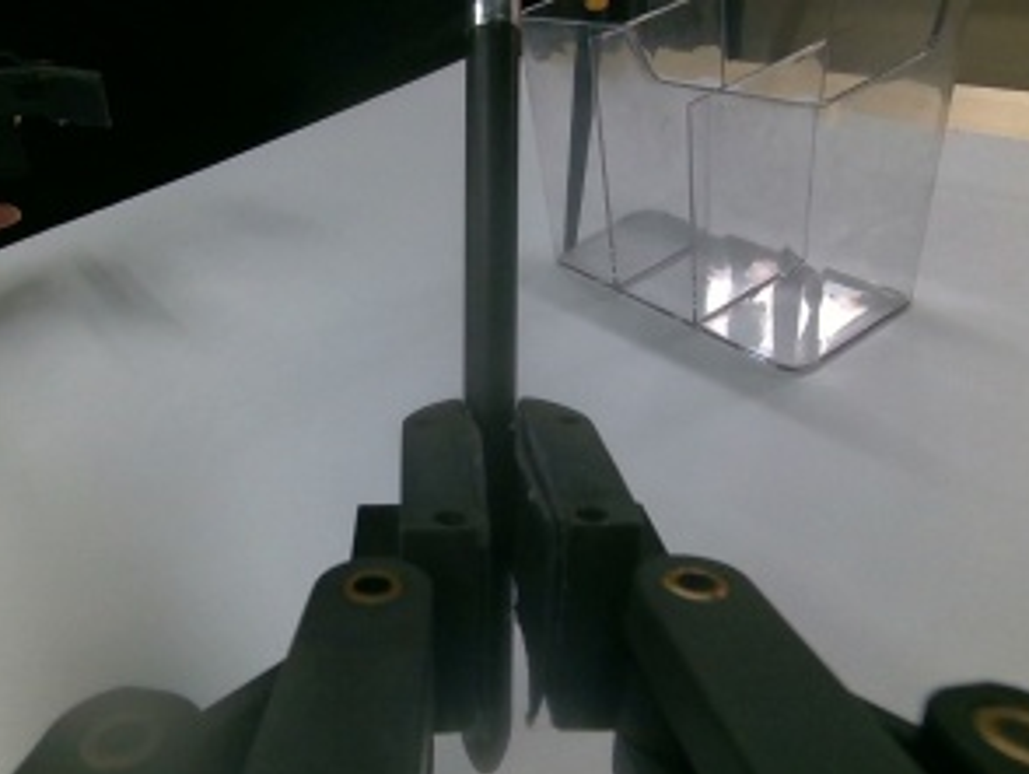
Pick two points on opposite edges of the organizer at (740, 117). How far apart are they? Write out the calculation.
Physical size ≈ 12.7 cm
Opposite edges: (547, 183), (932, 183)
Apparent size = 932 - 547 = 385 px
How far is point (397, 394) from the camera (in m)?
0.281
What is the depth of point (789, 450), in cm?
21.3
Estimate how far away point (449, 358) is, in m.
0.290
